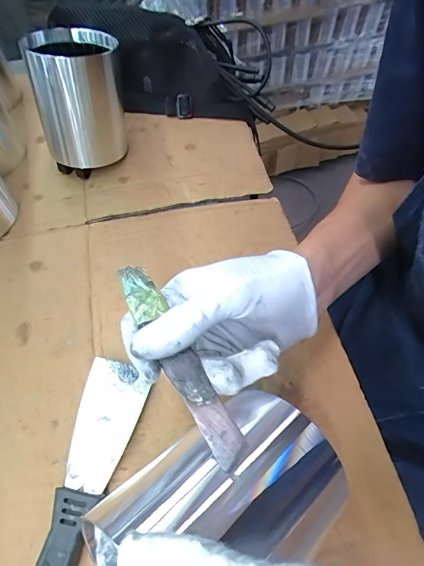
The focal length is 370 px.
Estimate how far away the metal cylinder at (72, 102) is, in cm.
39.4
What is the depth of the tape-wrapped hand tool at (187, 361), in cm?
21.2
